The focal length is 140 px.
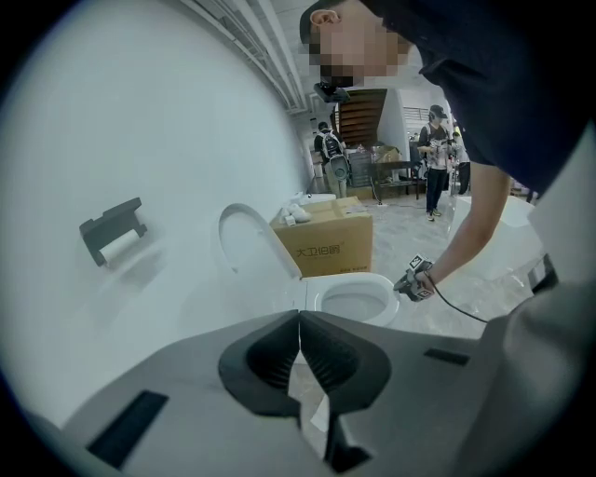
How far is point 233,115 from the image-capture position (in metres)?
0.818

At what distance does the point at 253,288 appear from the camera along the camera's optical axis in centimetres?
48.5

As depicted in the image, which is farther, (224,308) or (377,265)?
(377,265)

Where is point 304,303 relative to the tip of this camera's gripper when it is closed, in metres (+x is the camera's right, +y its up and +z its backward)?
(0.035, -0.252, -0.530)

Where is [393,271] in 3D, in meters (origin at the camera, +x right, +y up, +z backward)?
(0.953, -0.310, -1.188)

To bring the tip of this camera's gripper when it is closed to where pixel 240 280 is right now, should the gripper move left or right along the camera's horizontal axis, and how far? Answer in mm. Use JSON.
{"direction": "left", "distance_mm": 186}

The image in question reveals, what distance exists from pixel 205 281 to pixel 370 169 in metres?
3.778

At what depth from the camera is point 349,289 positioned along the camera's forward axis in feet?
2.319

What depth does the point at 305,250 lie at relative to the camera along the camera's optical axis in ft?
3.598

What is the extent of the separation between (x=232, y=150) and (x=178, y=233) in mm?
685

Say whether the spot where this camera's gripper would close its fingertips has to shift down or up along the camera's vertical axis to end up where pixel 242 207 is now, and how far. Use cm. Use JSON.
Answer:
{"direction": "up", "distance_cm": 18.3}

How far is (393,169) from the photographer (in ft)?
8.355

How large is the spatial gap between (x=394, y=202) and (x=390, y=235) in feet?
4.944

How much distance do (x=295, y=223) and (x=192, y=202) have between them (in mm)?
709

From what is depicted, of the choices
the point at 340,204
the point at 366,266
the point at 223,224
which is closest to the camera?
the point at 223,224

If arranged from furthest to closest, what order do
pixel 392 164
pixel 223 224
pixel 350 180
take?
1. pixel 350 180
2. pixel 392 164
3. pixel 223 224

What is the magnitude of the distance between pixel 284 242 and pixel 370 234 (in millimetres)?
646

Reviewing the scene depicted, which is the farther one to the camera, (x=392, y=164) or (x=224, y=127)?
(x=392, y=164)

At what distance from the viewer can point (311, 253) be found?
1.107 m

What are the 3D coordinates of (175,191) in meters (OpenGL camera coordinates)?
(-0.467, 0.189, -0.436)

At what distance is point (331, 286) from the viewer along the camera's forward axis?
2.350 feet

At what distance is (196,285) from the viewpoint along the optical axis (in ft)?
1.557

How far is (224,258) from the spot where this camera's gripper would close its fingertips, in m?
0.322

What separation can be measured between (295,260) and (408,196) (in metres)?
3.468

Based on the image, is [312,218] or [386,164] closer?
[312,218]

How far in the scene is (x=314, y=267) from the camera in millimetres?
1175

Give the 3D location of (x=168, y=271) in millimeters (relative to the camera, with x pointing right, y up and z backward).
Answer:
(-435, -109, -379)
